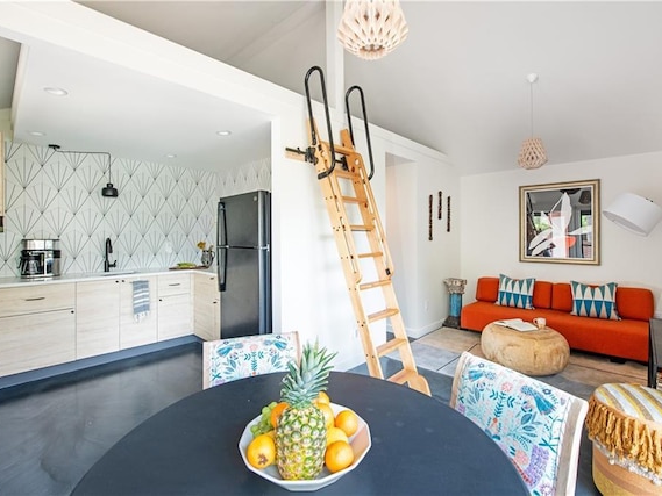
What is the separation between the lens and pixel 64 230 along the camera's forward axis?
347cm

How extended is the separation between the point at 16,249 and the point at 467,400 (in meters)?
4.20

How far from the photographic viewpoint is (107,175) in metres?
3.72

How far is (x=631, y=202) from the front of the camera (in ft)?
10.3

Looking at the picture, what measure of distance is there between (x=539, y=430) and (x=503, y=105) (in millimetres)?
3413

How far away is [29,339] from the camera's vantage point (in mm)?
2717

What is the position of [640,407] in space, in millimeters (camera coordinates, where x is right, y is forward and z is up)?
(1422, 1501, -733)

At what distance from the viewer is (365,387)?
1.23m

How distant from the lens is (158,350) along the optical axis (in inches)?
141

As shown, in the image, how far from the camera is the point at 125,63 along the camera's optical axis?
1.75 metres

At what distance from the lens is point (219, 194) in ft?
15.7

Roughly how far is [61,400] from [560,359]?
4136 millimetres

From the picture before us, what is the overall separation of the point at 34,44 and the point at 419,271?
386cm

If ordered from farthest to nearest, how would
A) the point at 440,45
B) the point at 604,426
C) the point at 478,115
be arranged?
the point at 478,115 > the point at 440,45 > the point at 604,426

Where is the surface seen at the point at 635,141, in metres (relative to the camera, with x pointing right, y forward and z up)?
(3.28, 3.52, 1.15)

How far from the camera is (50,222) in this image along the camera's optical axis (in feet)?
11.1

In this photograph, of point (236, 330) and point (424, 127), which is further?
point (424, 127)

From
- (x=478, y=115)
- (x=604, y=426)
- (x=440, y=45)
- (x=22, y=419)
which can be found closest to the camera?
(x=604, y=426)

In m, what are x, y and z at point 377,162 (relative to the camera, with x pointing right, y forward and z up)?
(0.49, 3.40, 0.91)

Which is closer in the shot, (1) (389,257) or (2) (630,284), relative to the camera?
(1) (389,257)

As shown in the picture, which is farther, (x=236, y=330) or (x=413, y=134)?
(x=413, y=134)

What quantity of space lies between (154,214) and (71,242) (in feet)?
3.03

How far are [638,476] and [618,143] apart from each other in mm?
3567
